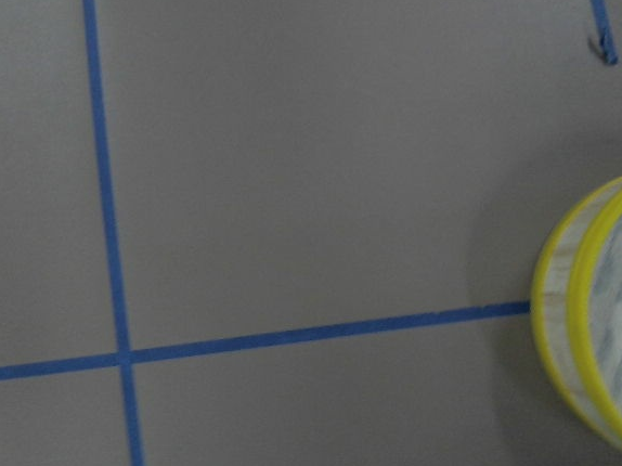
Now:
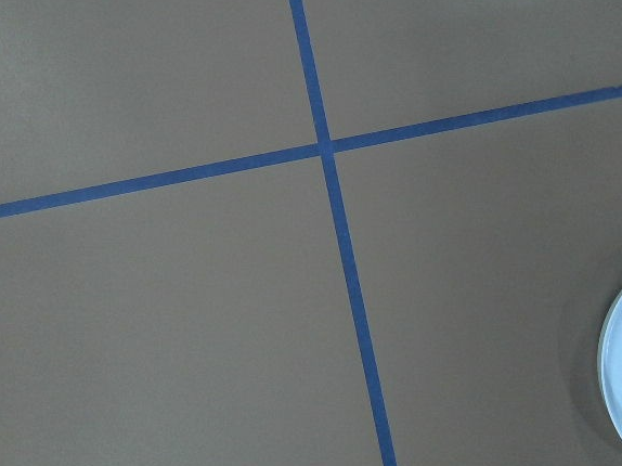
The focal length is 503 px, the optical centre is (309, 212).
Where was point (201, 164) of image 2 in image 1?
[1, 365]
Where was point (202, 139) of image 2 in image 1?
[4, 339]
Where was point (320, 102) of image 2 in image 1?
[125, 309]
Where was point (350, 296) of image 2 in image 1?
out of view
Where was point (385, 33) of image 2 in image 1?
[198, 240]
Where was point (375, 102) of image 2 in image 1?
[181, 313]
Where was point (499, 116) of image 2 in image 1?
[308, 336]
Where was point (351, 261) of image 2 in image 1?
out of view
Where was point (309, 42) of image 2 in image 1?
[120, 246]
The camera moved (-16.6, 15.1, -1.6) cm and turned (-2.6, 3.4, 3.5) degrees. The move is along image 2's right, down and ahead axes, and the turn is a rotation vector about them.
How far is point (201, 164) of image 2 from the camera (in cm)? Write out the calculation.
Match in image 1: (1, 365)
Lens distortion: small
Without the rotation = (1, 365) rotated by (2.6, -3.4, -3.5) degrees = (-27, 366)
Disparity in x = -27 - 201 = -228 px
Pixels from centre = -27 - 309 = -336 px
Depth = (focal length × move right - pixels from centre × move ahead) / disparity = (503 × (-16.6) - (-336) × (-1.6)) / (-228) = (-8349.8 - 537.6) / (-228) = -8887.4 / (-228) = 39.0 cm
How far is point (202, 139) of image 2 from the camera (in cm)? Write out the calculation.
Match in image 1: (4, 339)
Lens distortion: small
Without the rotation = (4, 339) rotated by (2.6, -3.4, -3.5) degrees = (-27, 339)
Disparity in x = -27 - 202 = -229 px
Pixels from centre = -27 - 309 = -336 px
Depth = (focal length × move right - pixels from centre × move ahead) / disparity = (503 × (-16.6) - (-336) × (-1.6)) / (-229) = (-8349.8 - 537.6) / (-229) = -8887.4 / (-229) = 38.8 cm
